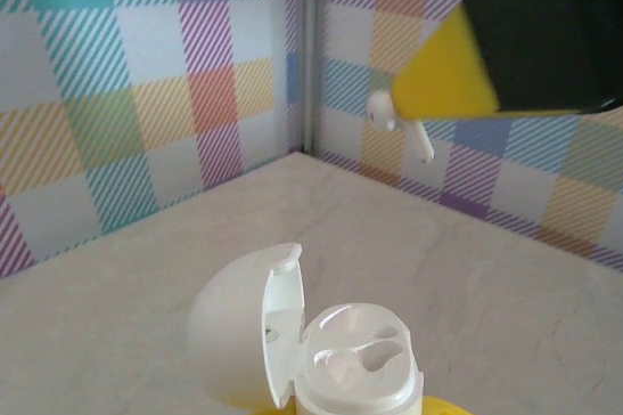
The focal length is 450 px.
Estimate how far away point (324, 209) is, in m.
0.683
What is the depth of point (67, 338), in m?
0.435
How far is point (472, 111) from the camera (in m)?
0.147
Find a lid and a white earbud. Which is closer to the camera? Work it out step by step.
Lid: pixel (246, 316), depth ≈ 6.4 cm
White earbud: pixel (383, 116), depth ≈ 16.5 cm
Compare the depths: 6.4 < 16.5
Closer to the camera: lid
